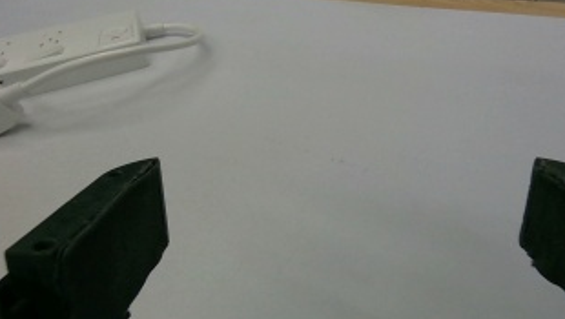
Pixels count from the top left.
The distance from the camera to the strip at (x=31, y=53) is 341mm.
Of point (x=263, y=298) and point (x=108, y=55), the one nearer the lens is point (x=263, y=298).
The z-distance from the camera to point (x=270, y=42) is 358mm.
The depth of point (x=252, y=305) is 165mm.
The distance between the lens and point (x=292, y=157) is 232mm.
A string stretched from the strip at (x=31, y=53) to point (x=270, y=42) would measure 201mm.
